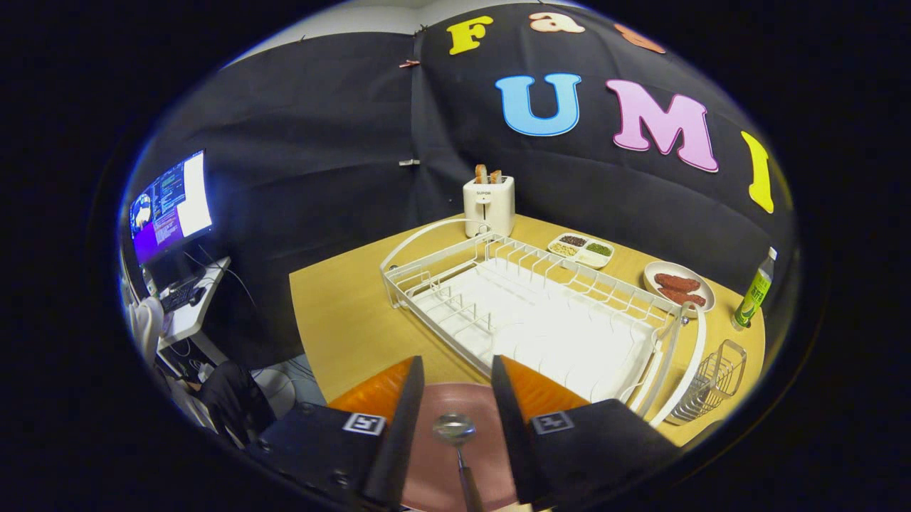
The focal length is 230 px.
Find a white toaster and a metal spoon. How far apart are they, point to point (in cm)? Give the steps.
White toaster: pixel (489, 203), depth ≈ 52.6 cm
Metal spoon: pixel (455, 429), depth ≈ 17.7 cm
Difference in the image plane ≈ 36.3 cm
Depth difference = 52.6 - 17.7 = 34.9 cm
Distance = √(difference in the image plane² + depth difference²) = √(36.3² + 34.9²) = 50.4 cm
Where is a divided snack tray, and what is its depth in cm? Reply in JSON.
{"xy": [580, 249], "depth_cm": 52.2}
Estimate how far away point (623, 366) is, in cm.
22.4
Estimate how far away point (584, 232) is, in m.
0.68
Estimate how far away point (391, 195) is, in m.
0.95
